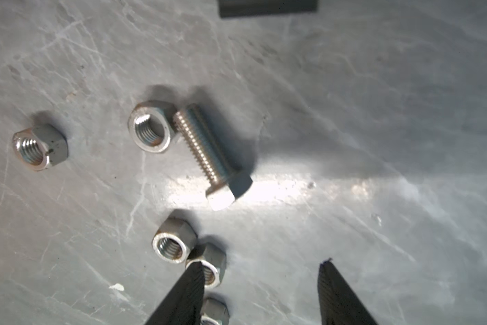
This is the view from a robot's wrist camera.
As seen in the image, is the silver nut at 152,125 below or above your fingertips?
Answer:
Above.
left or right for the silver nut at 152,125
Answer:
Left.
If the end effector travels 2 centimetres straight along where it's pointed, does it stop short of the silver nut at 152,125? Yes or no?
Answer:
Yes.
